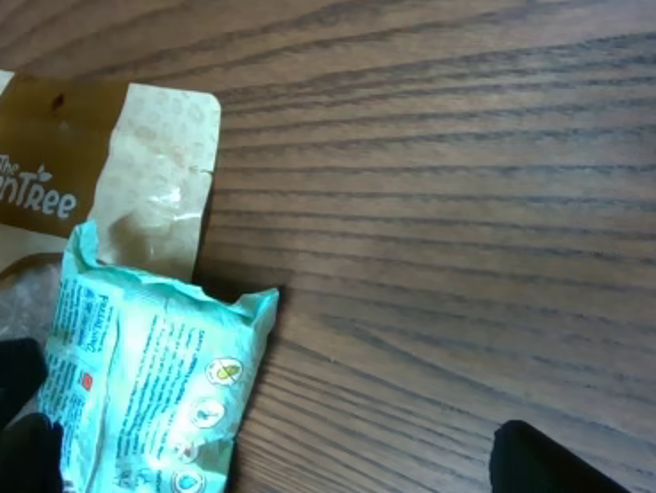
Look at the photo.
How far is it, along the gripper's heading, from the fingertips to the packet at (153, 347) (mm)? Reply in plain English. Still 82 mm.
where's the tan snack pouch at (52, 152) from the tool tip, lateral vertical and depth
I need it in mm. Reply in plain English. About 97 mm left, 6 mm up and 150 mm forward.
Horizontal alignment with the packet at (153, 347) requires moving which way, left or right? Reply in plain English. Left, no doubt.
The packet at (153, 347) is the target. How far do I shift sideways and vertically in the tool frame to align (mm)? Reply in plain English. Aligning the claw with the packet at (153, 347) in the gripper's frame takes 46 mm left and 39 mm down.
